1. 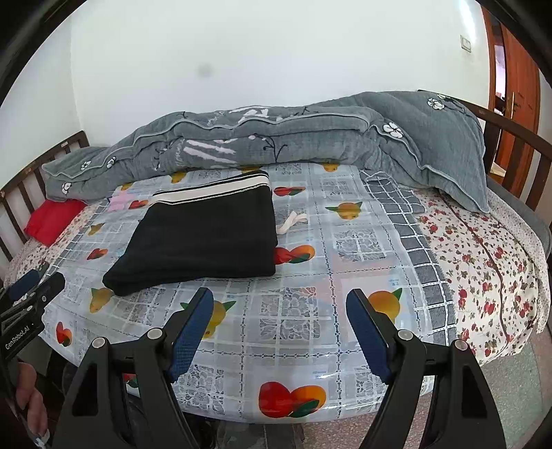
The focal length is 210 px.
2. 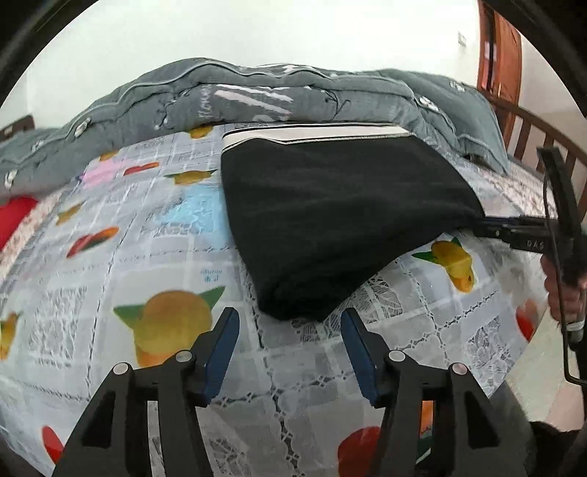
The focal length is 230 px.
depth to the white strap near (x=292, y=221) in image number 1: 43 cm
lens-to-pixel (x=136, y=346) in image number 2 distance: 11 cm
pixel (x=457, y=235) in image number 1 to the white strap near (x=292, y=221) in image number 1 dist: 37 cm
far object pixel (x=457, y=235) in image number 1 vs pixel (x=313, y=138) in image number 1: pixel (x=313, y=138) in image number 1
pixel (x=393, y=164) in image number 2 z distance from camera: 25 cm
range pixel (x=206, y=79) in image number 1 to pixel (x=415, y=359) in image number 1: 100 cm
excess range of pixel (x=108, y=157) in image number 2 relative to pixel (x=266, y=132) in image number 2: 8 cm
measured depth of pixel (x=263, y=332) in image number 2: 13 cm
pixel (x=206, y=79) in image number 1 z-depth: 68 cm
